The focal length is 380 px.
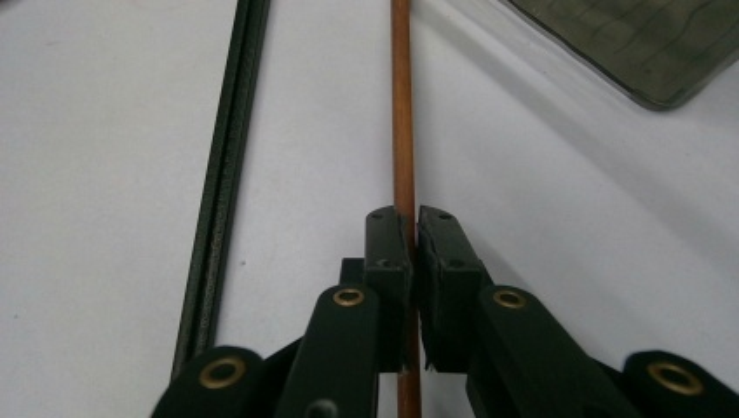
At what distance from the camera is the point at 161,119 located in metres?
0.149

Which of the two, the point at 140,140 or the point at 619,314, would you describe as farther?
the point at 140,140

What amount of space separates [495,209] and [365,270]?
0.217ft

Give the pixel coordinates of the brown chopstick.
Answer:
(401, 105)

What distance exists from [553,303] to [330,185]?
0.080 metres

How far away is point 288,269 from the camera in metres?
0.122

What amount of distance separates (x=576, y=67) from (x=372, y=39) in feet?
0.260

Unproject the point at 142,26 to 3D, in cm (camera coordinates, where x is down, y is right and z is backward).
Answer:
(-8.2, -10.2, -16.9)

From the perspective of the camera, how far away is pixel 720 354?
0.338 feet

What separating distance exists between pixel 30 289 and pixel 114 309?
33 millimetres

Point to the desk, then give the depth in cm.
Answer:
(107, 175), 14.2 cm

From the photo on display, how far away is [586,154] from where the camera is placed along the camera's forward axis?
12.8 centimetres

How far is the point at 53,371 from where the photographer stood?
117mm

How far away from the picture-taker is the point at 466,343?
7.4 cm

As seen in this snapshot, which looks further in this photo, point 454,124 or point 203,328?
point 454,124

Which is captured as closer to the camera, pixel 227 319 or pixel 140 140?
pixel 227 319

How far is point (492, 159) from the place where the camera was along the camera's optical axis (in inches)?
5.15

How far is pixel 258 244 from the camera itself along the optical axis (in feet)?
0.415

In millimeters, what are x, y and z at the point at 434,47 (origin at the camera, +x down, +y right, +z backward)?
(-64, 26, -151)
